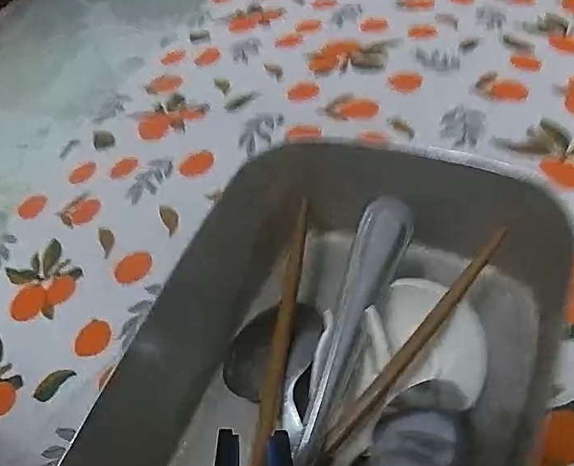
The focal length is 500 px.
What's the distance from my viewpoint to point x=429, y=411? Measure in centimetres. 14.5 centimetres
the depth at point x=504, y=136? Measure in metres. 0.244 metres
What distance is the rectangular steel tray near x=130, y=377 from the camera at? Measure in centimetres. 14.9 centimetres
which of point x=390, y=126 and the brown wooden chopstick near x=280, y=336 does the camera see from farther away point x=390, y=126
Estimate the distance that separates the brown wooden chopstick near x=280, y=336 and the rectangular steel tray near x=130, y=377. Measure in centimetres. 5.3 centimetres
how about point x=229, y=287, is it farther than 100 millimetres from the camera yes
